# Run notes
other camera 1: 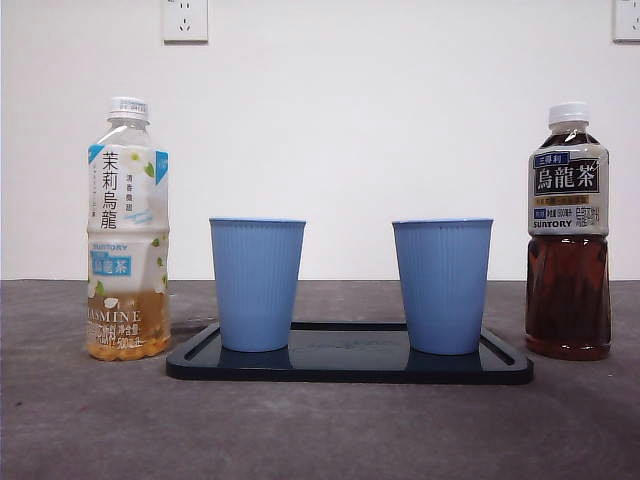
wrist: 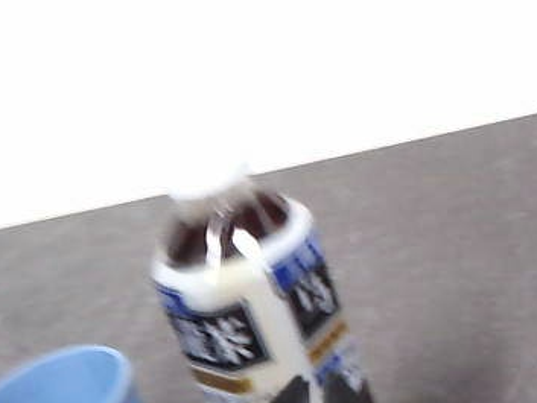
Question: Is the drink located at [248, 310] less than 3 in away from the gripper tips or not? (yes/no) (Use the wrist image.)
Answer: no

